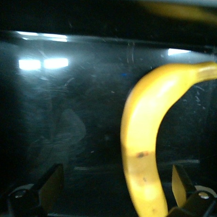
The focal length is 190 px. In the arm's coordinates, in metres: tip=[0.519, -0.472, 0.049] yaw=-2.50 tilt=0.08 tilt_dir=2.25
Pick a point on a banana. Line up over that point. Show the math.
Banana: pixel (147, 146)
Going straight down, the gripper lands at: (120, 150)
Gap right in the image ≈ 0.028 m
Gap up in the image ≈ 0.022 m
Image right, in the arm's axes = (cos(yaw), sin(yaw)) = (cos(-2.50), sin(-2.50)) = (-0.801, -0.598)
Image up, in the arm's axes = (-sin(yaw), cos(yaw)) = (0.598, -0.801)
Move = gap right × image right + gap up × image up = 0.028 × (-0.801, -0.598) + 0.022 × (0.598, -0.801) = (-0.009, -0.034) m
Target = tip + move = (0.519, -0.472) + (-0.009, -0.034) = (0.510, -0.506) m
Length of the move = √((-0.009)² + (-0.034)²) = 0.035 m
Lined up already (within 0.02 m)? 0.035 ≥ 0.02, so no
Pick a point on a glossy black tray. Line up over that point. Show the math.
Glossy black tray: pixel (61, 146)
Going straight down, the gripper lands at: (120, 150)
Gap right in the image ≈ -0.068 m
Gap up in the image ≈ 0.007 m
Image right, in the arm's axes = (cos(yaw), sin(yaw)) = (cos(-2.50), sin(-2.50)) = (-0.801, -0.598)
Image up, in the arm's axes = (-sin(yaw), cos(yaw)) = (0.598, -0.801)
Move = gap right × image right + gap up × image up = -0.068 × (-0.801, -0.598) + 0.007 × (0.598, -0.801) = (0.059, 0.035) m
Target = tip + move = (0.519, -0.472) + (0.059, 0.035) = (0.578, -0.437) m
Length of the move = √(0.059² + 0.035²) = 0.069 m
Lined up already (within 0.02 m)? 0.069 ≥ 0.02, so no
